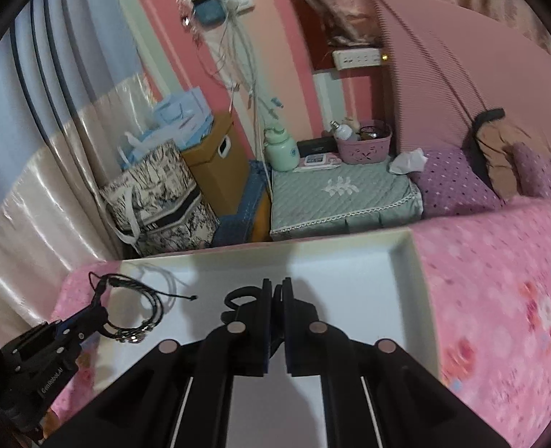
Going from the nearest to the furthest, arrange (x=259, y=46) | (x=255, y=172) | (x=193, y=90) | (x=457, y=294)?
(x=457, y=294) → (x=259, y=46) → (x=193, y=90) → (x=255, y=172)

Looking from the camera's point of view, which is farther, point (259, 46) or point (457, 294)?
point (259, 46)

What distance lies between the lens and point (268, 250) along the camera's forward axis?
0.193 meters

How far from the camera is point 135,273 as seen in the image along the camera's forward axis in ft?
0.805

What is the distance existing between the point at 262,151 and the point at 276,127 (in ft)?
0.533

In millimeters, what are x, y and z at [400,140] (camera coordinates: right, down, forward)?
(394, -264, 591)

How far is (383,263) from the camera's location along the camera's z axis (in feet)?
0.594

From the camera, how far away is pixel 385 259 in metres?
0.183

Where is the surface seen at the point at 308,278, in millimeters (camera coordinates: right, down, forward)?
(30, 48, 194)

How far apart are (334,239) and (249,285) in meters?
0.091

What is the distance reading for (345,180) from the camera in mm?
677

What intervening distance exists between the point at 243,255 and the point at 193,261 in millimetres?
61

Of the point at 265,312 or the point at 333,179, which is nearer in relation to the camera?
the point at 265,312

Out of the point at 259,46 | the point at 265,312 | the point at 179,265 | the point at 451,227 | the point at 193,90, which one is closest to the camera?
the point at 265,312

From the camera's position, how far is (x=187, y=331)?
0.192 metres

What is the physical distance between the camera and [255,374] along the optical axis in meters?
0.066

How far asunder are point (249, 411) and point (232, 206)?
0.625 meters

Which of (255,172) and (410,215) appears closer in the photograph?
(410,215)

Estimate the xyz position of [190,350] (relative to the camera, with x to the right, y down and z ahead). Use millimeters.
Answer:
(-31, 47, 69)

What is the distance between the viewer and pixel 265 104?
682mm

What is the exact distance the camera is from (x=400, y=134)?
576 millimetres

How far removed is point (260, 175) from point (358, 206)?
0.402m

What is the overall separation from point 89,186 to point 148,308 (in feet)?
1.311
